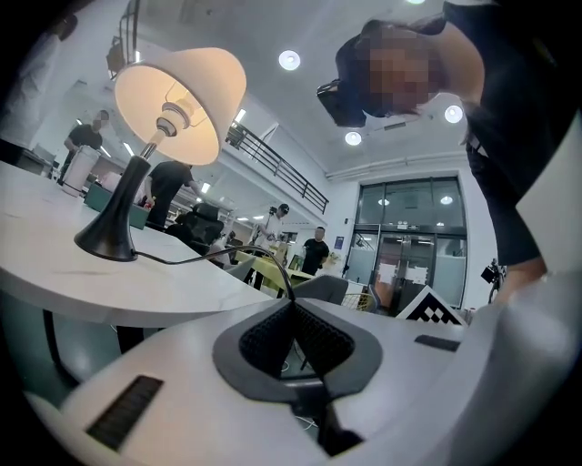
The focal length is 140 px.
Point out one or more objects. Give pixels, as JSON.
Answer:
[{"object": "lamp", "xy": [177, 96]}, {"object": "white table", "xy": [136, 292]}]

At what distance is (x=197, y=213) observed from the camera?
1.46 m

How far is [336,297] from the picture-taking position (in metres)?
0.96

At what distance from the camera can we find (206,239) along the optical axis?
4.836 ft

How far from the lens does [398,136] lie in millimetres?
3176

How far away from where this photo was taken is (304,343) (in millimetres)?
89

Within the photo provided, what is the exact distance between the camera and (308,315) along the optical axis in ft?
0.29

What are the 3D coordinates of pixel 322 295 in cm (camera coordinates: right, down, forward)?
(22.7, 46.9, 92.9)

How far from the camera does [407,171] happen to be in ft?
11.88

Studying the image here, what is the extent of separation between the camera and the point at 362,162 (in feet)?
14.86
